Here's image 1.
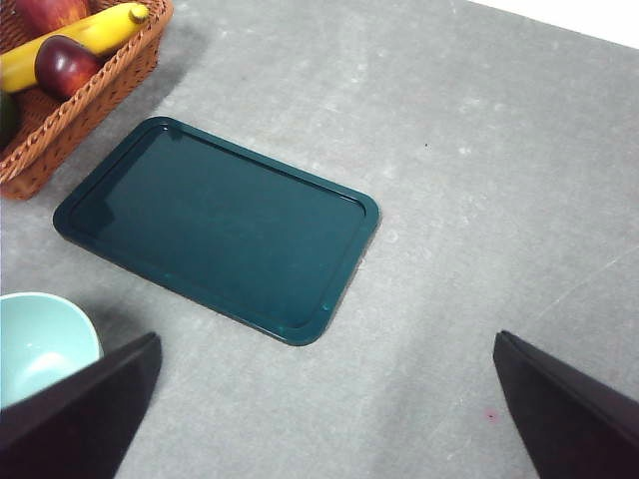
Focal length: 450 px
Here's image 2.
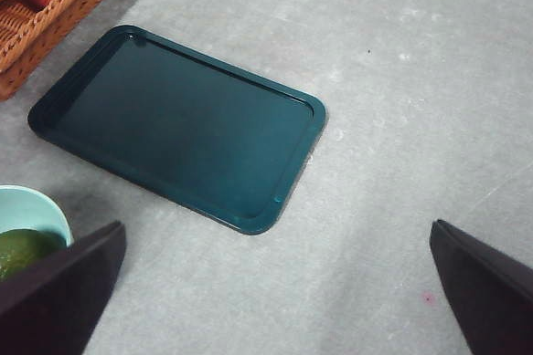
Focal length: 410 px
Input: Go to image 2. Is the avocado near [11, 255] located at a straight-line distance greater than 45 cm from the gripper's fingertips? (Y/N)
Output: N.
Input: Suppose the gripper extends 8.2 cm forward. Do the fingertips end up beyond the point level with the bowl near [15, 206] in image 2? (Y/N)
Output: N.
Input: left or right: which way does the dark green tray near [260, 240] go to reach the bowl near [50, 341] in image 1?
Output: Left.
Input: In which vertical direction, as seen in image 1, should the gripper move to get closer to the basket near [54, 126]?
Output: Up.
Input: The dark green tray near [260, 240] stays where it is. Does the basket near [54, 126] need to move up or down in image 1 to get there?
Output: Down.
